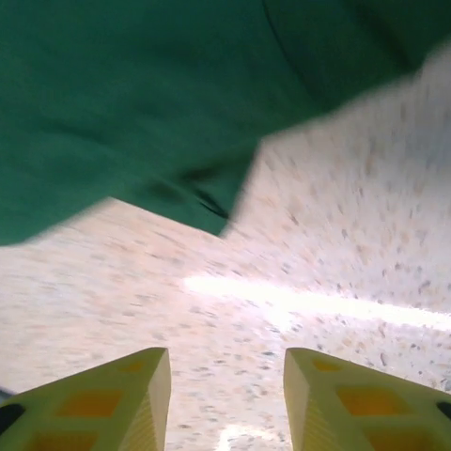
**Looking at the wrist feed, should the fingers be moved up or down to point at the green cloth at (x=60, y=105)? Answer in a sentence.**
Shift up.

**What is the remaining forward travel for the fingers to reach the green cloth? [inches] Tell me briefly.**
5.6 inches more.

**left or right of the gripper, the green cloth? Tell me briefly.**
Left, as far as I can tell.

